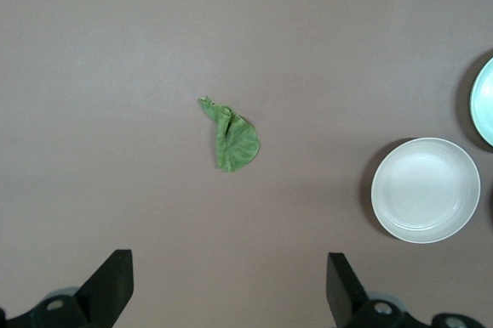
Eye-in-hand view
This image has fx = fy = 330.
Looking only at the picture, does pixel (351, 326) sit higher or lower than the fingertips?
Lower.
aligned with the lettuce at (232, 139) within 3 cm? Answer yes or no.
No.
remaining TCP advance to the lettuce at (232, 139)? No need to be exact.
44 cm.
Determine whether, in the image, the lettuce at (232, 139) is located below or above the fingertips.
Above.
